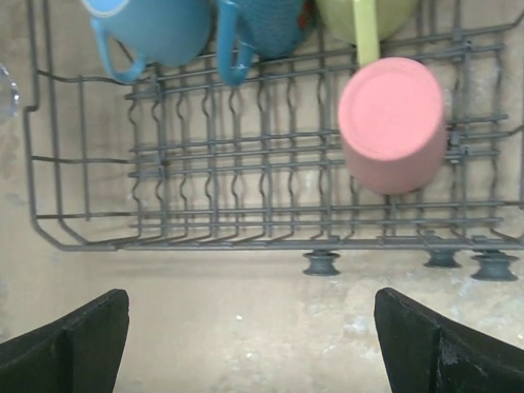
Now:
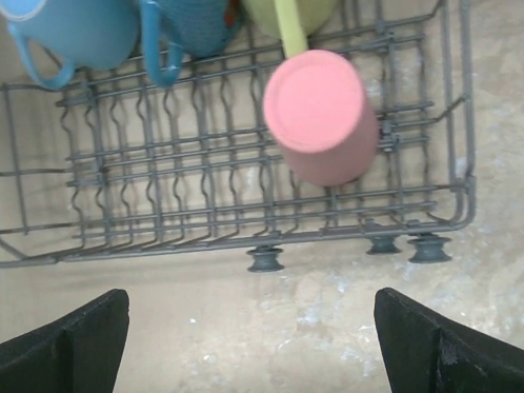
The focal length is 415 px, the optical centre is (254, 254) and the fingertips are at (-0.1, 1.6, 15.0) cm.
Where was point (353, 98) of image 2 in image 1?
[431, 107]
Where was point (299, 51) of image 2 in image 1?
[375, 56]
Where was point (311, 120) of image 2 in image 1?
[385, 127]
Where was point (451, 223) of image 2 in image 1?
[521, 242]
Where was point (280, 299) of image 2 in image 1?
[329, 304]
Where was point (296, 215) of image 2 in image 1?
[352, 221]
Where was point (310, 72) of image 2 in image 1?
[390, 79]
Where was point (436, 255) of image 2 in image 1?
[501, 274]
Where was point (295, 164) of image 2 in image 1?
[357, 170]
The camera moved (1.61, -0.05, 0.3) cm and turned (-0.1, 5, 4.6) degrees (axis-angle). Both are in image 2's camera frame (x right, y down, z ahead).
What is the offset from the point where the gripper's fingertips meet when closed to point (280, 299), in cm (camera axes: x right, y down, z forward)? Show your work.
Same point in image 1: (329, 304)
Lens distortion: small
With the camera's turn undone = (329, 304) rotated by (0.1, -5, -4.6) degrees = (296, 298)
Parallax in x = 296 - 280 = 16 px
Pixels from centre = 296 - 254 = 42 px
Depth = (focal length · move right - pixels from centre · move ahead) / parallax = (415 · 1.61 - 42 · 0.3) / 16 = (668.15 - 12.6) / 16 = 655.55 / 16 = 41.0 cm
Right of the camera = (x - centre x) · depth / focal length = (280 - 254) · 41.0 / 415 = 2.6 cm
Down from the camera = (y - centre y) · depth / focal length = (299 - 254) · 41.0 / 415 = 4.4 cm
Offset = (right, down, depth) - fingertips = (2.6, 4.4, 41.0) - (-0.1, 1.6, 15.0) = (2.7, 2.8, 26.0) cm
Between the fingers? no
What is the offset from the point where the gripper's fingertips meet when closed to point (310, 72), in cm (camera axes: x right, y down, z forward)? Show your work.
Same point in image 1: (390, 79)
Lens distortion: small
With the camera's turn undone = (390, 79) rotated by (0.1, -5, -4.6) degrees = (337, 73)
Parallax in x = 337 - 310 = 27 px
Pixels from centre = 337 - 254 = 83 px
Depth = (focal length · move right - pixels from centre · move ahead) / parallax = (415 · 1.61 - 83 · 0.3) / 27 = (668.15 - 24.9) / 27 = 643.25 / 27 = 23.8 cm
Right of the camera = (x - centre x) · depth / focal length = (310 - 254) · 23.8 / 415 = 3.2 cm
Down from the camera = (y - centre y) · depth / focal length = (72 - 254) · 23.8 / 415 = -10.4 cm
Offset = (right, down, depth) - fingertips = (3.2, -10.4, 23.8) - (-0.1, 1.6, 15.0) = (3.3, -12.0, 8.8) cm
Between the fingers? no
